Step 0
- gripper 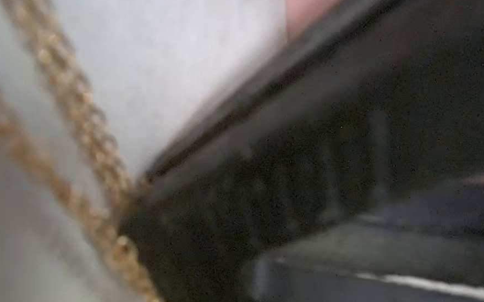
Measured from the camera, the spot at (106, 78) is 6.1 centimeters away.
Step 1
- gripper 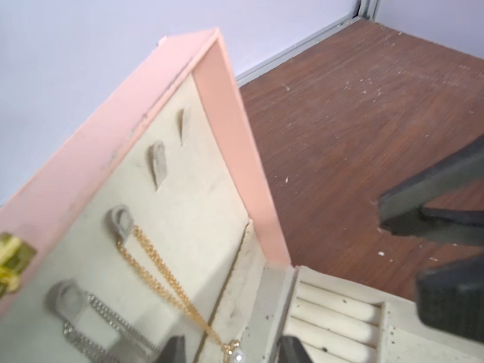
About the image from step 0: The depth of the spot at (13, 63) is 4.9 centimeters.
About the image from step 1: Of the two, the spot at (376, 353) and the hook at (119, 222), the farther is the spot at (376, 353).
